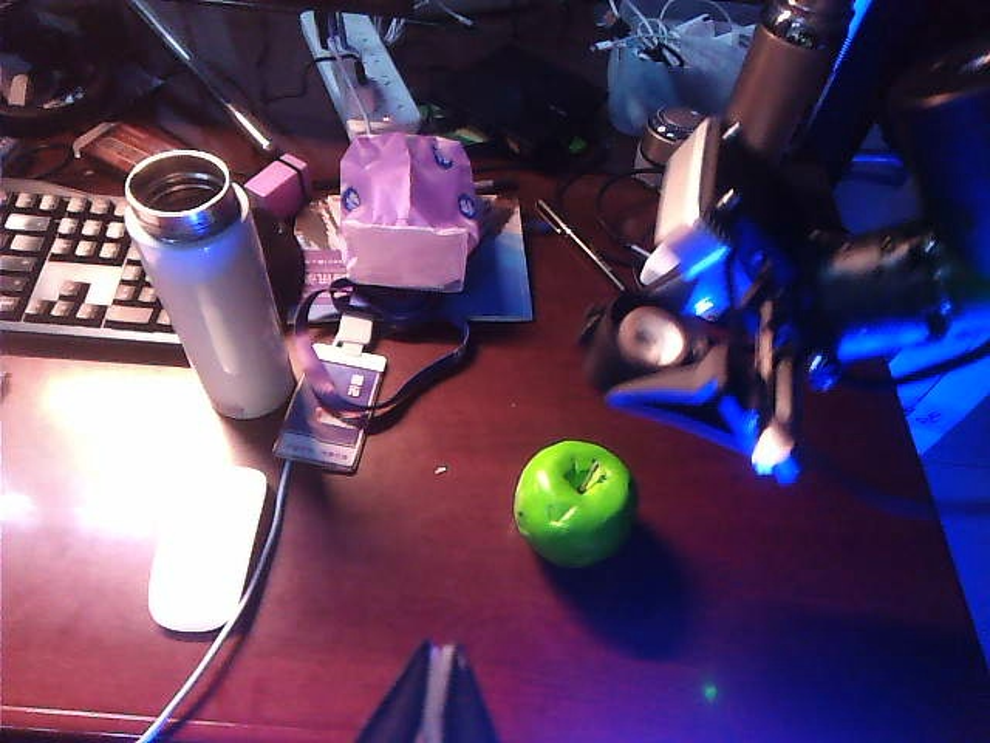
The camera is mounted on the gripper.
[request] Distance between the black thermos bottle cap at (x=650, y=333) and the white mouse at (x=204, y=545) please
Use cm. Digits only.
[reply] 31.8
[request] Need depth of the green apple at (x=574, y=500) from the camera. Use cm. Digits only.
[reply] 44.0
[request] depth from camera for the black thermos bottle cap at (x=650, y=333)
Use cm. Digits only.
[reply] 39.2
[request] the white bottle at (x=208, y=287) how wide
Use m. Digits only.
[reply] 0.068
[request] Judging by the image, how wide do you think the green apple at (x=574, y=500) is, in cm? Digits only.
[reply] 7.9
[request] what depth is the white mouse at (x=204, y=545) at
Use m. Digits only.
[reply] 0.463
